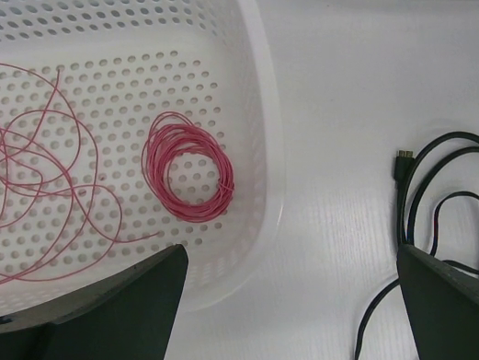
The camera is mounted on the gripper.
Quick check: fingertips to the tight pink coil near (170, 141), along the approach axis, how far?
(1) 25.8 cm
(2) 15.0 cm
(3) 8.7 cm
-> (2) 15.0 cm
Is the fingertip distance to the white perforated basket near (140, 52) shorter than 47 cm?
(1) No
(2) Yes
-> (2) Yes
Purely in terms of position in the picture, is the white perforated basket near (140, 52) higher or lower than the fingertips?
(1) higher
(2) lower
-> (1) higher
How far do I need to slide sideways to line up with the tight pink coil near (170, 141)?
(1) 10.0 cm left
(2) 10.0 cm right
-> (1) 10.0 cm left
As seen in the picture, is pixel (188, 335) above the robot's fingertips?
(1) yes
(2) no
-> (2) no
